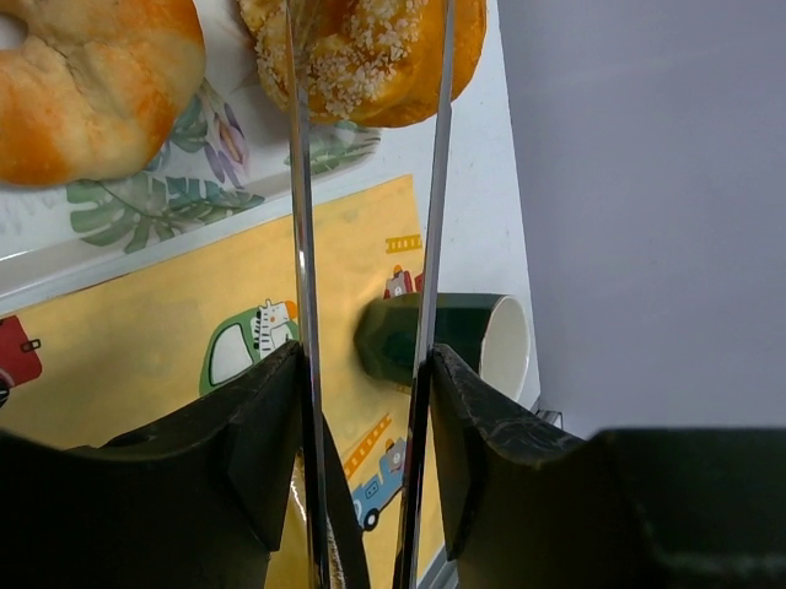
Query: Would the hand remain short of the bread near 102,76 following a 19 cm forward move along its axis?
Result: No.
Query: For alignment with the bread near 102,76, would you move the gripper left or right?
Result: Left.
